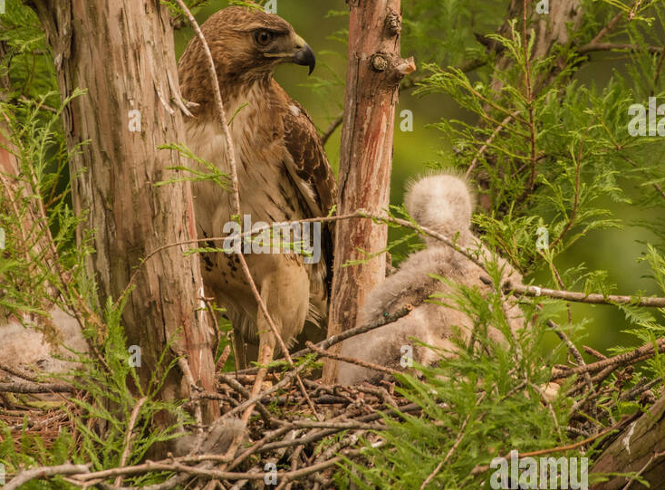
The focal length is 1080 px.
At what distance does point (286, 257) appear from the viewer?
14.5ft

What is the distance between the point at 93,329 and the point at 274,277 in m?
2.11

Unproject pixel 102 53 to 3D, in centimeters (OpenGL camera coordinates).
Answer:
(-53, 45, -250)

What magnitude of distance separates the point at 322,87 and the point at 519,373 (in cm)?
281

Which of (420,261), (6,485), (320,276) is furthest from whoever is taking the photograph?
(320,276)

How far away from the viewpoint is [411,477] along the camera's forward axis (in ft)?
6.68

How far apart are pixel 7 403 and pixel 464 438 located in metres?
1.38

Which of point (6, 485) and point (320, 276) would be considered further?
point (320, 276)

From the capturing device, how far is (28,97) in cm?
395

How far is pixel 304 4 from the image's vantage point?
6.88 meters

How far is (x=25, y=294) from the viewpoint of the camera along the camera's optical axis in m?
2.38

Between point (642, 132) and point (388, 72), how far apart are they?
819 mm

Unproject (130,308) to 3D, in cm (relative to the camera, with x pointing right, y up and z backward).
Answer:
(-49, -15, -260)

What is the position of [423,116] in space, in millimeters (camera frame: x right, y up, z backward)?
(521, 739, -6283)

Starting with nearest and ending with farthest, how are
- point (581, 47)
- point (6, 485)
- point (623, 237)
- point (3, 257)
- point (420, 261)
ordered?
point (6, 485)
point (3, 257)
point (420, 261)
point (581, 47)
point (623, 237)

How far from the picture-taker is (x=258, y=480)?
8.25ft

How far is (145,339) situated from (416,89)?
5.93ft

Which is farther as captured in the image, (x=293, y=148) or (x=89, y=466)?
(x=293, y=148)

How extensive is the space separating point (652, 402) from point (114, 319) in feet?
3.97

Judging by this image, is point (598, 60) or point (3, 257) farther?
point (598, 60)

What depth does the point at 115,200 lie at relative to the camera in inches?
100

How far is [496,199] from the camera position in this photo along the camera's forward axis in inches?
150

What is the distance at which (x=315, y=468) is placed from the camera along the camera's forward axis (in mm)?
2297
